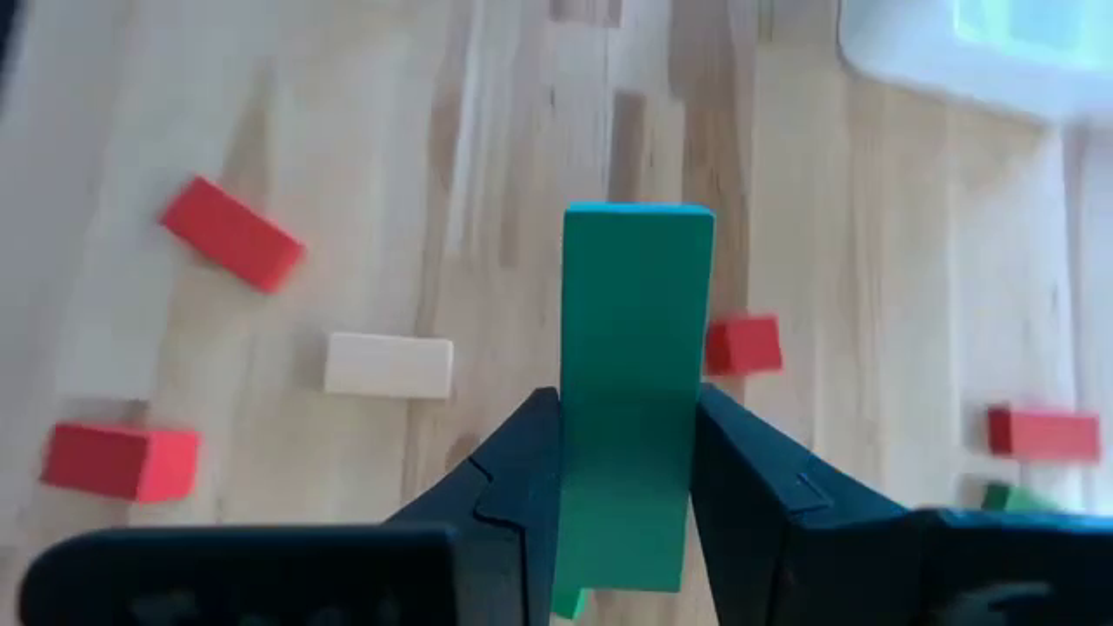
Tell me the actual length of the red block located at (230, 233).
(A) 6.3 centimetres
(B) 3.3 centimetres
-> (A)
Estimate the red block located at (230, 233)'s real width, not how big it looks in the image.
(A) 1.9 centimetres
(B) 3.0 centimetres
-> (B)
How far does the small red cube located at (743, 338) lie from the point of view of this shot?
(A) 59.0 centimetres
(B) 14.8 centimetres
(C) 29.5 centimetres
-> (C)
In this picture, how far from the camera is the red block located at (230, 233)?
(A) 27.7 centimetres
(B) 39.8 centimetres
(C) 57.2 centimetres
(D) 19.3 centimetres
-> (A)
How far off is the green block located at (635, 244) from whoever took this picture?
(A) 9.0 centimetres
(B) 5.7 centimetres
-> (A)
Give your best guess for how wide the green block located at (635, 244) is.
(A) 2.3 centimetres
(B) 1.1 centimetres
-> (A)
